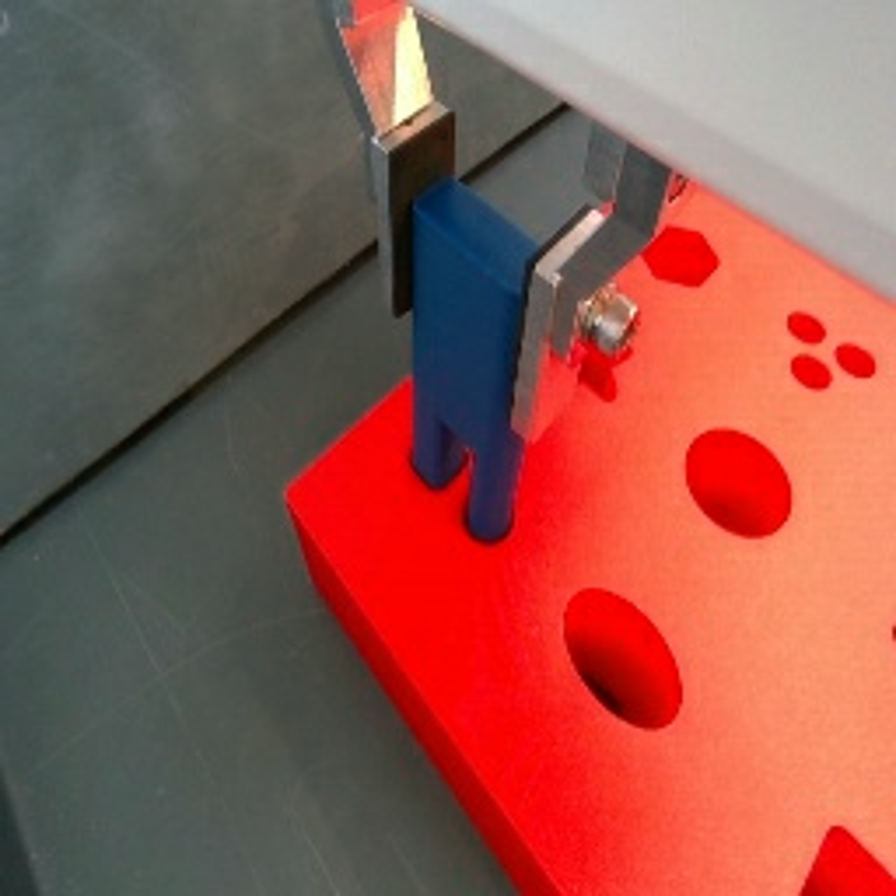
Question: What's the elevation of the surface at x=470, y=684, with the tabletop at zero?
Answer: 1.9 inches

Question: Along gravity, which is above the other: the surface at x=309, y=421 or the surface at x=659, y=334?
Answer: the surface at x=659, y=334

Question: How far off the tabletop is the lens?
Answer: 8.1 inches

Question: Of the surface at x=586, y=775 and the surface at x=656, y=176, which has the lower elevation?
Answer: the surface at x=586, y=775

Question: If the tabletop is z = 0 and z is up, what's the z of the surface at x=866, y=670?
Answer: 1.9 inches

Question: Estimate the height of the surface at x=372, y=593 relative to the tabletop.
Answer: 1.9 inches

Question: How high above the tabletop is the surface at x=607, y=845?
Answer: 1.9 inches

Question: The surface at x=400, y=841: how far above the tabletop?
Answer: 0.0 inches

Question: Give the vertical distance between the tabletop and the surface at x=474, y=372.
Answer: 3.9 inches

